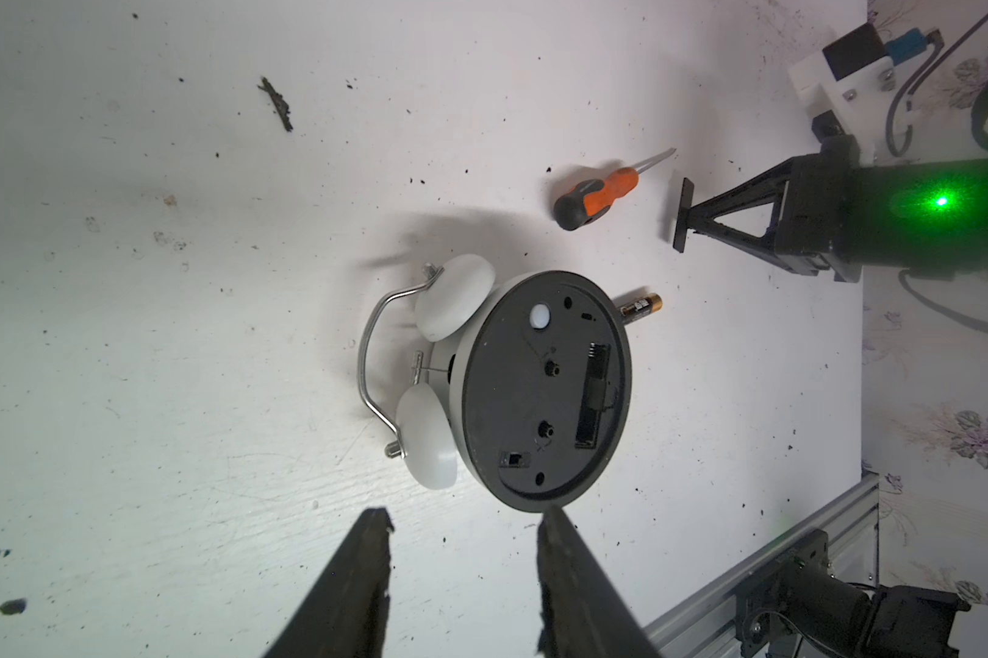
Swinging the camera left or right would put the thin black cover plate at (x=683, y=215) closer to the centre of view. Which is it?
right
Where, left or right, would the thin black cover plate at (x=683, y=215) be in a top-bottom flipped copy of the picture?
right
